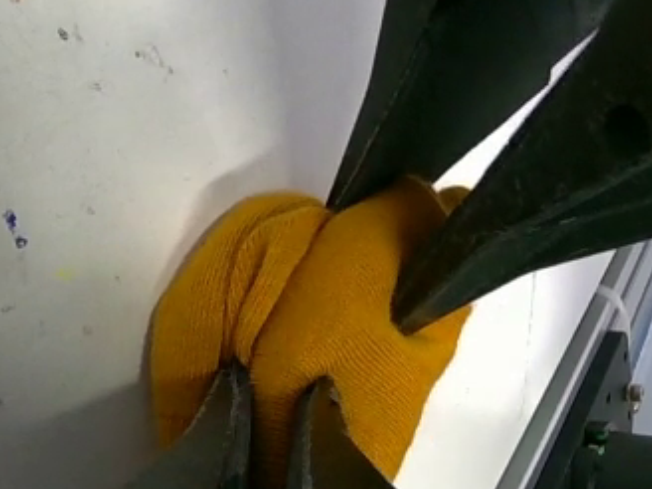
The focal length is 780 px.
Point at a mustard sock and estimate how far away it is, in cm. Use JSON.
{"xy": [285, 291], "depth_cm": 14.6}
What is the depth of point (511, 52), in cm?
13.8
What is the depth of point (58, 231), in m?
0.13
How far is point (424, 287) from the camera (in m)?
0.14
